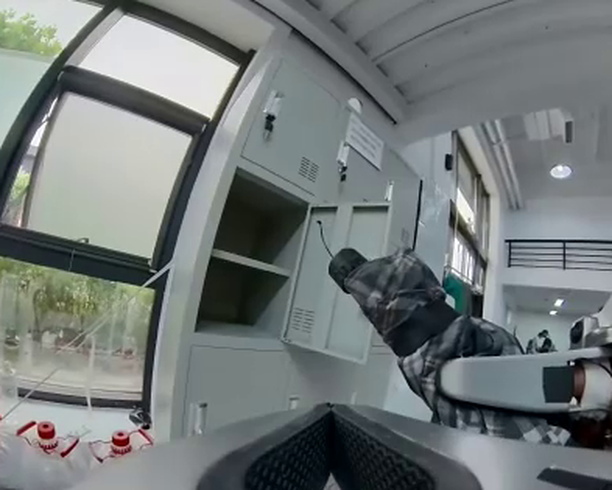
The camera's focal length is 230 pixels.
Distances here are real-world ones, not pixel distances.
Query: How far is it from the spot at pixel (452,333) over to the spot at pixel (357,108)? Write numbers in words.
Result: one hundred seven centimetres
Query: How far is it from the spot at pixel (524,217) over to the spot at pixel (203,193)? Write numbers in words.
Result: seven hundred three centimetres
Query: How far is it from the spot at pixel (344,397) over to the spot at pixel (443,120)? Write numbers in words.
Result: two hundred fourteen centimetres
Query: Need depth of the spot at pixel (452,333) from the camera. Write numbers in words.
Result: thirteen centimetres
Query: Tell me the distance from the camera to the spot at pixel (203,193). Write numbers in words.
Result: seventy-four centimetres
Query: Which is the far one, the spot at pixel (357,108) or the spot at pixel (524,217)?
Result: the spot at pixel (524,217)
